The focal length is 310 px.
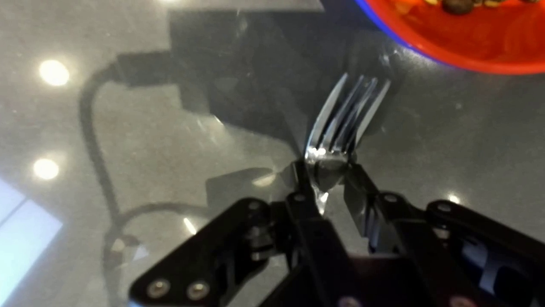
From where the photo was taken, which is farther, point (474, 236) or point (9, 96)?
point (9, 96)

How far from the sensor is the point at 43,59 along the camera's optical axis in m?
0.141

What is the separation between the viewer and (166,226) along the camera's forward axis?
0.189 m

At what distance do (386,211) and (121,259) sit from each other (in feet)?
0.547

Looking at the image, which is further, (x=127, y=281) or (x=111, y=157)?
(x=127, y=281)

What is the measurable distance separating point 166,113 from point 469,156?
166mm

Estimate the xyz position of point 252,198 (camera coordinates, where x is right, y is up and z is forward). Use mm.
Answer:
(-8, -17, 122)

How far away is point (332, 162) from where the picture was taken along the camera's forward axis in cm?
17.0

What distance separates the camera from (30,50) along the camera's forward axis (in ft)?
0.455

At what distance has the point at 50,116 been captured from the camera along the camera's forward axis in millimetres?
154

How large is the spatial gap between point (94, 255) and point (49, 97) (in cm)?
10.3

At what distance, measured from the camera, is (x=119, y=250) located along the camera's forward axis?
196 millimetres

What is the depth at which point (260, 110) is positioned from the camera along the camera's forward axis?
158mm

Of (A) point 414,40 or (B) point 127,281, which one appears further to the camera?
(B) point 127,281

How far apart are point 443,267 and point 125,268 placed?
190 millimetres

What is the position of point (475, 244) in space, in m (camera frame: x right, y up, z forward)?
(0.068, -0.031, 0.106)

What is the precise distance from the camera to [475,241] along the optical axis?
106 mm
